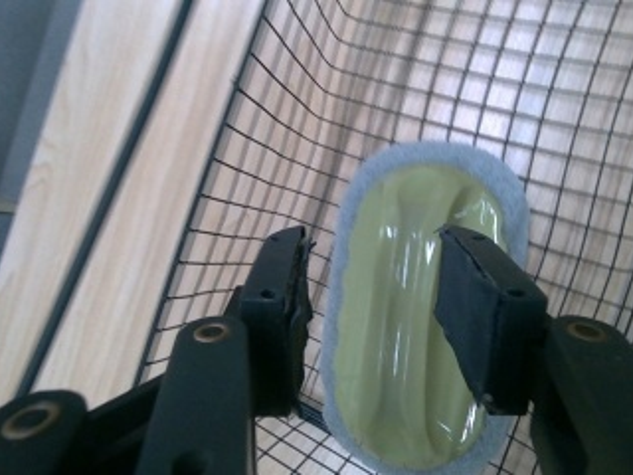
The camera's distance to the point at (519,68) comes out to 18cm.
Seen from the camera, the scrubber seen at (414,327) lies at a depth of 15cm.
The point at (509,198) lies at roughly 16cm from the camera.
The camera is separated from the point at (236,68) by 25cm.
